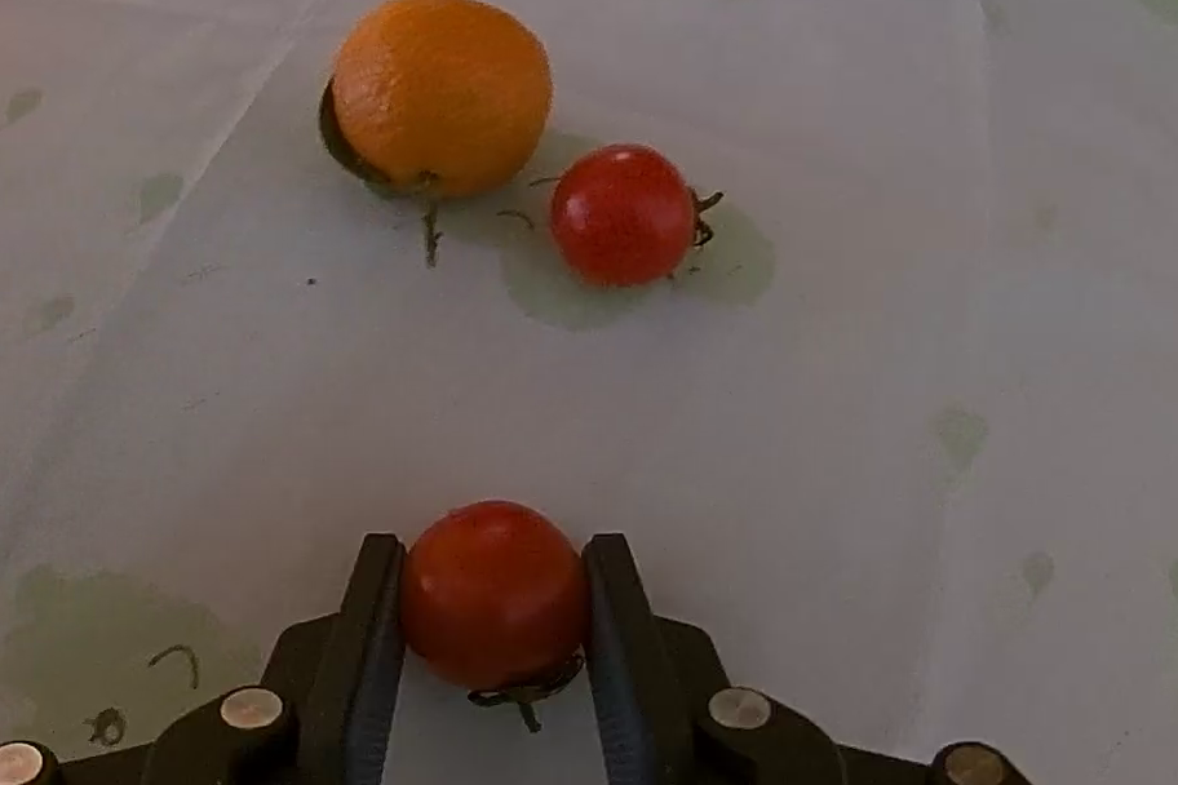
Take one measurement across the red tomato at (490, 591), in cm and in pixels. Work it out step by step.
Physical size ≈ 2.6 cm
Opposite edges: (465, 506), (518, 682)
Size in pixels = √((518 − 465)² + (682 − 506)²) = 184 px
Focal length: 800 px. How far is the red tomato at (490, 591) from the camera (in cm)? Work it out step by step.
Distance from the camera = focal length × physical size / size in pixels = 800 × 2.6 / 184 = 11.3 cm
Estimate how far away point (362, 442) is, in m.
0.14
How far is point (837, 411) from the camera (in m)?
0.13
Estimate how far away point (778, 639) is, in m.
0.12
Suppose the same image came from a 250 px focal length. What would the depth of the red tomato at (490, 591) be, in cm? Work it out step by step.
Distance from the camera = focal length × physical size / size in pixels = 250 × 2.6 / 184 = 3.5 cm
